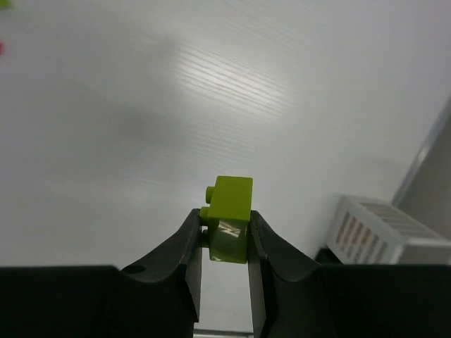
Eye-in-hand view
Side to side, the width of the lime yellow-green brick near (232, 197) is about 2.3 centimeters.
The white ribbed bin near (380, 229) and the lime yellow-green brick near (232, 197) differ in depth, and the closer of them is the lime yellow-green brick.
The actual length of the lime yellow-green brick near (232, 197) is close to 4.4 centimeters.
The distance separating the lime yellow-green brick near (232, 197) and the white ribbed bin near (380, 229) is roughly 22.8 centimeters.
